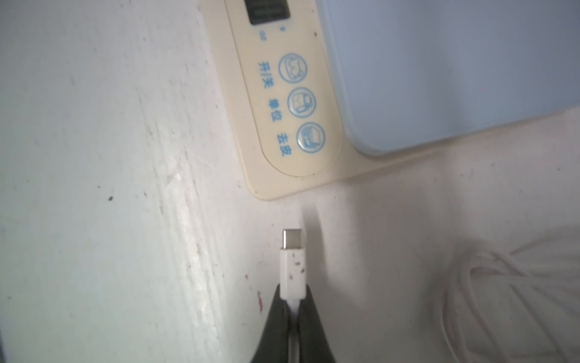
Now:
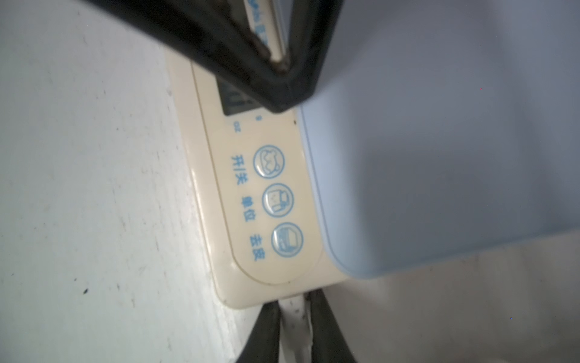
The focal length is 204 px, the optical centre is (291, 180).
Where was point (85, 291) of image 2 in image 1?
[110, 198]
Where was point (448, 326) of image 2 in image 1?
[447, 227]
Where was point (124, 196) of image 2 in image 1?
[152, 105]
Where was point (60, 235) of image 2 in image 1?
[82, 142]
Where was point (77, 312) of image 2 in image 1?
[102, 219]
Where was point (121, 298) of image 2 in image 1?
[149, 205]
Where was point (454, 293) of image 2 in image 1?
[452, 200]
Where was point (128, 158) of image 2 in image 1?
[156, 69]
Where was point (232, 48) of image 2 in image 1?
moved
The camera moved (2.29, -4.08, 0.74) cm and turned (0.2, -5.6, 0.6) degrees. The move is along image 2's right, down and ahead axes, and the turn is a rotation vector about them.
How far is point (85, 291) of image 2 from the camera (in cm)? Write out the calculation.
Same point in image 1: (110, 198)
Lens distortion: small, but non-square pixels can throw off triangulation
Depth ≈ 9.9 cm
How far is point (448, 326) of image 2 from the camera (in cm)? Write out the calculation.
Same point in image 1: (447, 227)
Lens distortion: small, but non-square pixels can throw off triangulation
Depth ≈ 9.7 cm
